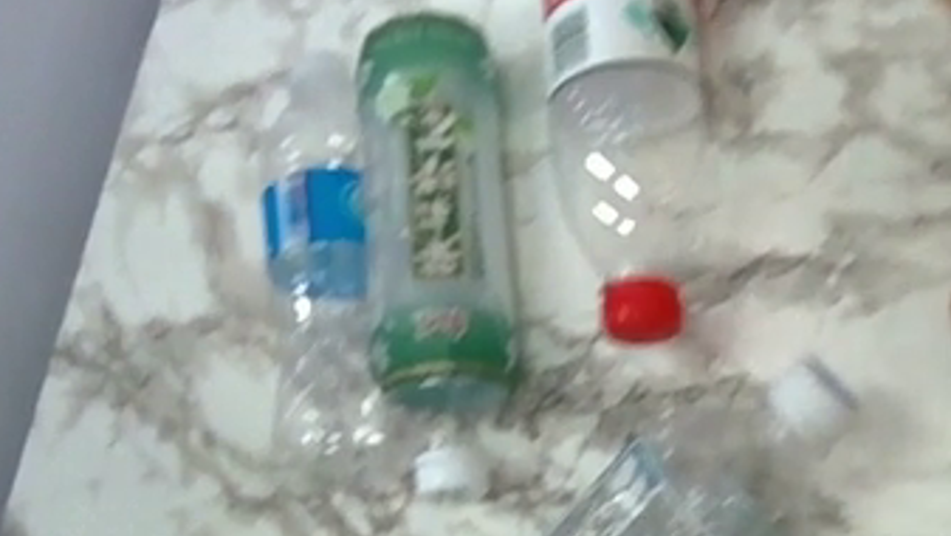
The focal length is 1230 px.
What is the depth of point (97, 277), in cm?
76.4
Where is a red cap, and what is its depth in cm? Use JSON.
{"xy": [641, 308], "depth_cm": 46.8}
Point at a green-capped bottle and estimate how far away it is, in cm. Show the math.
Position in the image: (427, 74)
Opposite edges: (429, 14), (450, 493)
Size in pixels = sqrt((450 - 429)^2 + (493 - 14)^2) = 479 px
Actual size ≈ 21.7 cm
Distance = focal length * actual size / size in pixels = 1230 * 21.7 / 479 = 55.7 cm
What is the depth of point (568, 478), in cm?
52.5
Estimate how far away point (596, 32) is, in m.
0.48
